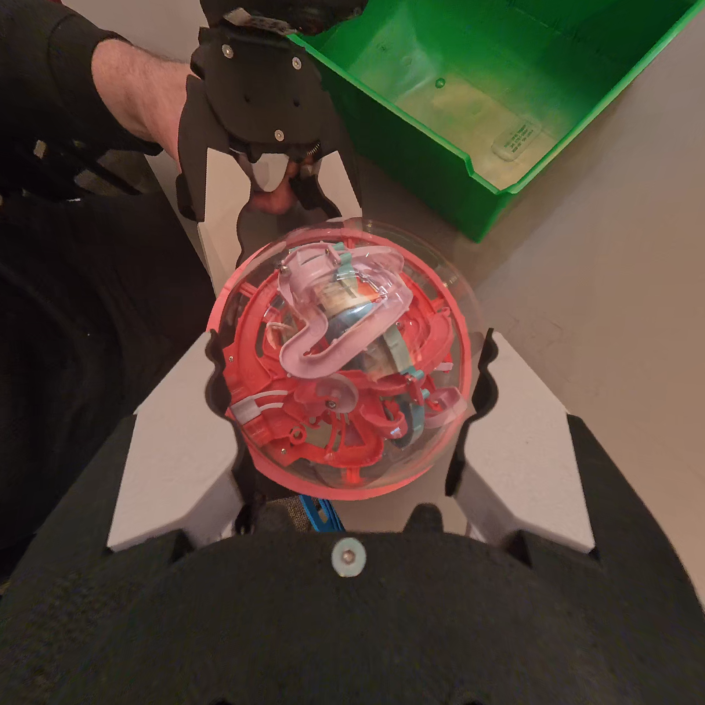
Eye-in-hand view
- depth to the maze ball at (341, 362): 11.9 centimetres
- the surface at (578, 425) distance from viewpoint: 8.0 centimetres
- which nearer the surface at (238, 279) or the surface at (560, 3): the surface at (238, 279)
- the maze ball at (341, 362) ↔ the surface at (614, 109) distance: 33.7 centimetres
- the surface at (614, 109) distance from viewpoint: 25.2 centimetres
